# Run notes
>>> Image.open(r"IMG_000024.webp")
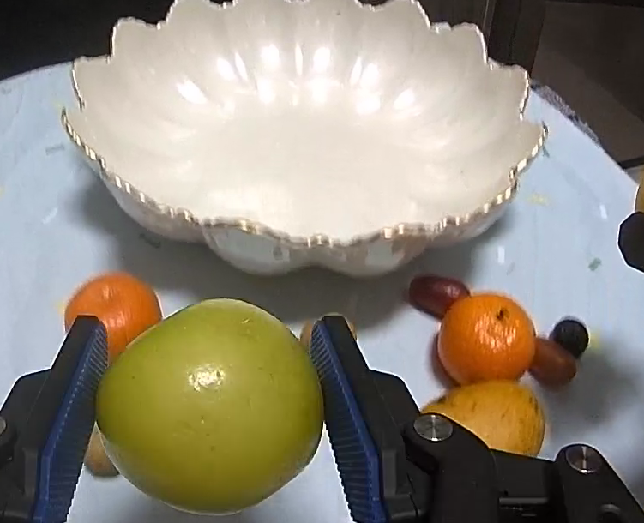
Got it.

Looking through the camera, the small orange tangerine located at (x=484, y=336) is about 22.2cm away.
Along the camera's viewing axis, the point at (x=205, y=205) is 29.7cm out.
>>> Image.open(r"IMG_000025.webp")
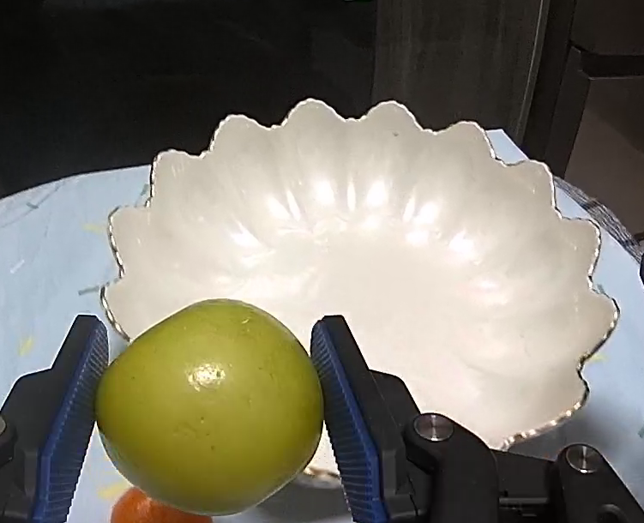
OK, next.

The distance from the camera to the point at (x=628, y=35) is 75.0cm.
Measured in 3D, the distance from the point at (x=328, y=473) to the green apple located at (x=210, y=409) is 11.5cm.
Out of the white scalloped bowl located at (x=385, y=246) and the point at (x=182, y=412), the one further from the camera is the white scalloped bowl located at (x=385, y=246).
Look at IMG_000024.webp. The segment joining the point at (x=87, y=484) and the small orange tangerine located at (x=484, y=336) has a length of 17.7cm.
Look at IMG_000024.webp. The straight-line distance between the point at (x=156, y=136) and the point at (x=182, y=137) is 1.9cm.
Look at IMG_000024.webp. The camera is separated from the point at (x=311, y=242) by 21.6cm.
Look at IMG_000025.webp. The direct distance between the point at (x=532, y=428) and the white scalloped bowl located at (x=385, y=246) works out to 18.7cm.
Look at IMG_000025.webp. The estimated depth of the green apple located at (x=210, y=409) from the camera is 8.8cm.
